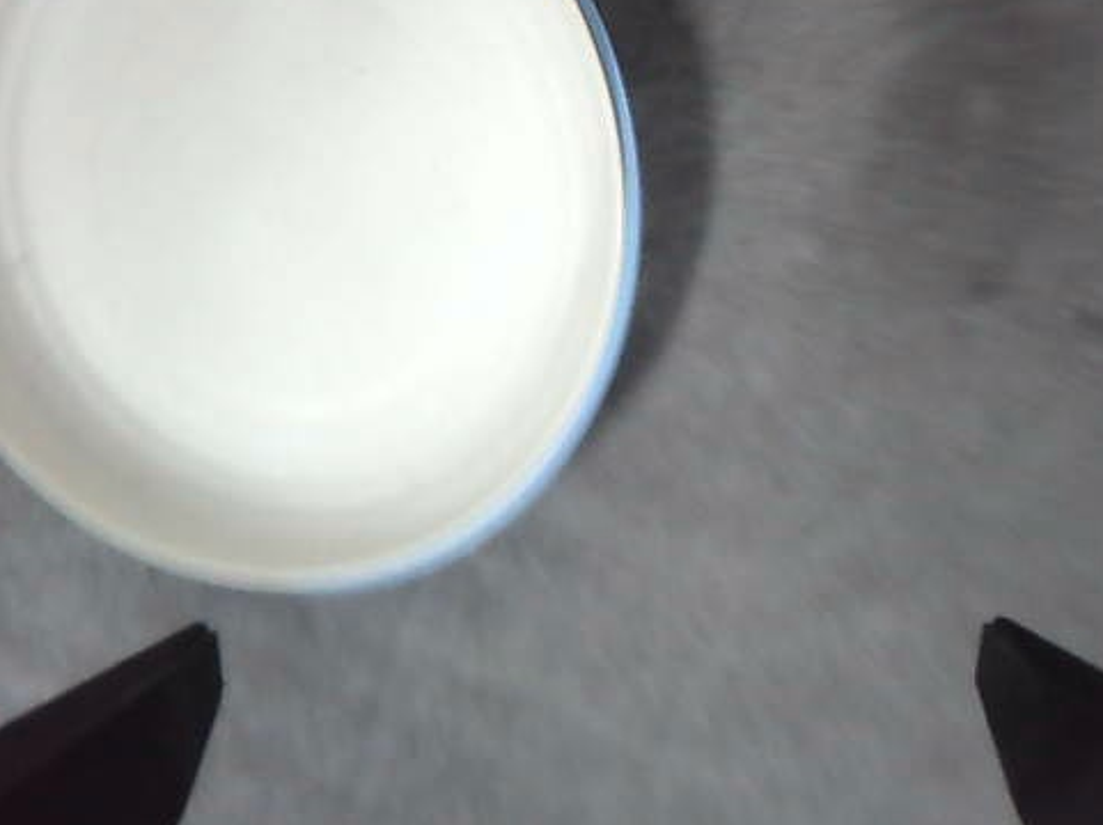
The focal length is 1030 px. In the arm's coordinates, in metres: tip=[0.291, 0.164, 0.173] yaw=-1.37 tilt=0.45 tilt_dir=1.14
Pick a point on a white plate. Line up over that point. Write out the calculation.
White plate: pixel (255, 145)
Where the gripper would land: (809, 470)
Offset right in the image ≈ -0.142 m
Offset up in the image ≈ 0.080 m
Image right, in the arm's axes = (cos(yaw), sin(yaw)) = (cos(-1.37), sin(-1.37)) = (0.199, -0.980)
Image up, in the arm's axes = (-sin(yaw), cos(yaw)) = (0.980, 0.199)
Move = offset right · image right + offset up · image up = -0.142 · (0.199, -0.980) + 0.080 · (0.980, 0.199) = (0.050, 0.155) m
Goal = tip + move = (0.291, 0.164) + (0.050, 0.155) = (0.341, 0.319) m
Distance to move = √(0.050² + 0.155²) = 0.163 m
Lined up before the move (within 0.02 m)? 0.163 ≥ 0.02, so no
